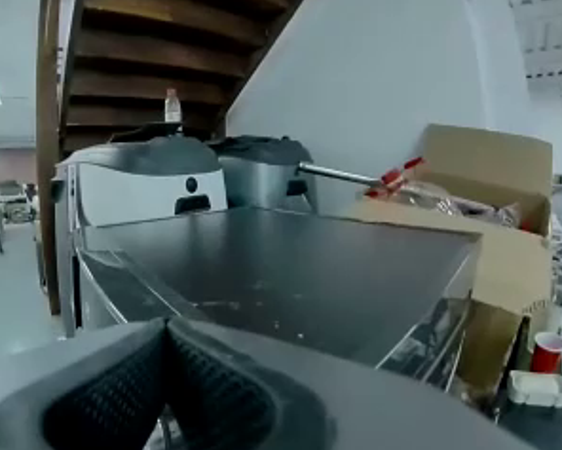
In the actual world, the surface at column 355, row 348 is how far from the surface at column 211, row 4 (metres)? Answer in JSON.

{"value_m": 1.73}

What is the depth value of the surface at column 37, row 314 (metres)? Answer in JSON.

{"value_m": 1.49}

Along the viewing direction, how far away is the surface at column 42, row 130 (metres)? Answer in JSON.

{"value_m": 1.26}

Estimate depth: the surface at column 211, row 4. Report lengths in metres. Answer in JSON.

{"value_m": 1.29}

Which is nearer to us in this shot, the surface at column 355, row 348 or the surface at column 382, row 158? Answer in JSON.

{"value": "surface at column 355, row 348"}

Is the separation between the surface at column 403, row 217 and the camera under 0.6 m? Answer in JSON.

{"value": false}

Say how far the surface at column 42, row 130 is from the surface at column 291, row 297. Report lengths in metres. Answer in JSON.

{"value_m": 1.84}

